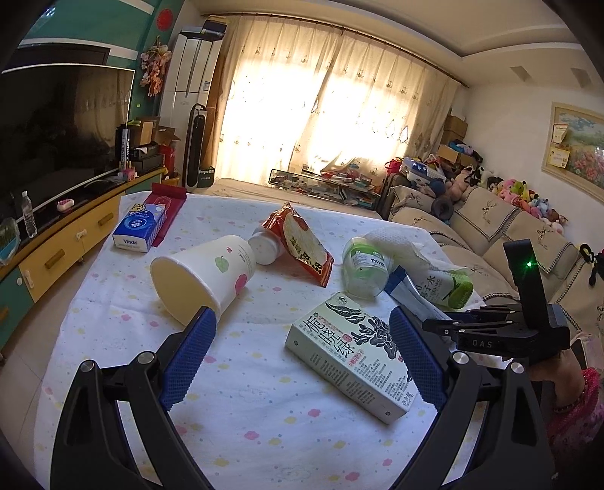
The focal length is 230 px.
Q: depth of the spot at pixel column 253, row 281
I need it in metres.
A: 0.253
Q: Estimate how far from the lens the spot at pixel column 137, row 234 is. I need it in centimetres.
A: 23.0
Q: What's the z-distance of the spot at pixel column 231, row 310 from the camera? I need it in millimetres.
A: 210
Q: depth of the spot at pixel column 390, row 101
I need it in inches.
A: 88.3
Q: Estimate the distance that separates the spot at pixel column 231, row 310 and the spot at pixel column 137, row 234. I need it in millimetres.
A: 152
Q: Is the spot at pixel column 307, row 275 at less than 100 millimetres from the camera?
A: No
